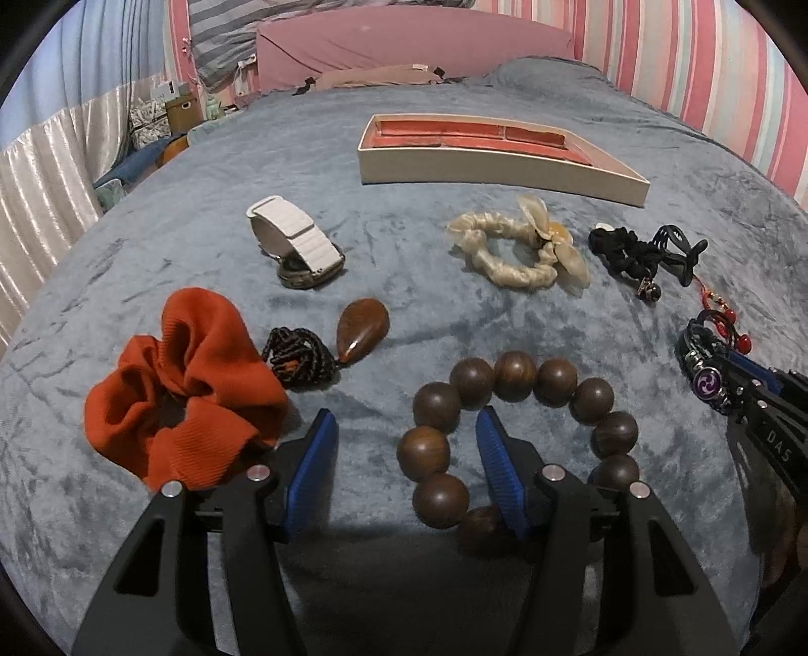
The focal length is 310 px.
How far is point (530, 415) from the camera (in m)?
0.122
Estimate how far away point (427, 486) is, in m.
0.092
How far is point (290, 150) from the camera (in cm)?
39.2
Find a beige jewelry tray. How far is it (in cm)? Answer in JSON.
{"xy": [610, 180], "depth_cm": 25.4}
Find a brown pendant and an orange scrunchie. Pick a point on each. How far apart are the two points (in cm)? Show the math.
Brown pendant: pixel (363, 326), depth ≈ 15.0 cm
Orange scrunchie: pixel (206, 358), depth ≈ 9.0 cm
Difference in the image plane ≈ 4.9 cm
Depth difference = 15.0 - 9.0 = 6.0 cm
Distance = √(difference in the image plane² + depth difference²) = √(4.9² + 6.0²) = 7.7 cm
